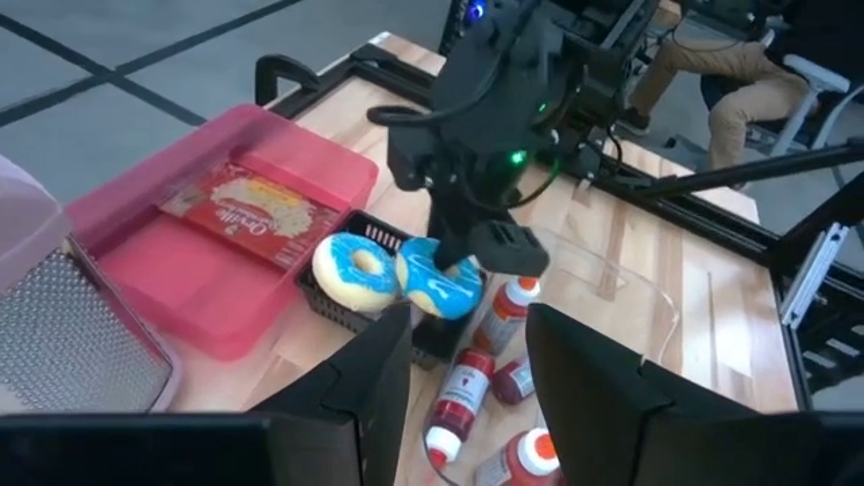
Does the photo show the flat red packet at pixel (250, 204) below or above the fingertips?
Above.

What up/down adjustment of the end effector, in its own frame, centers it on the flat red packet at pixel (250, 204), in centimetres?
Down by 6.4 centimetres.

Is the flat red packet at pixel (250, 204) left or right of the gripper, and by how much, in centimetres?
Left by 21.4 centimetres.

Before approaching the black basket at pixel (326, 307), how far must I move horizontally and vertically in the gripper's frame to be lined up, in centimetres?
Left by 11.2 centimetres; down by 13.5 centimetres.

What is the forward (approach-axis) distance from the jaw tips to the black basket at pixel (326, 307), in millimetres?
265 millimetres.

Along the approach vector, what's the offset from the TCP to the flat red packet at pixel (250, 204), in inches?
14.5 inches.

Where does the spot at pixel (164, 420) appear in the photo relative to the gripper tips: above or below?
Below.

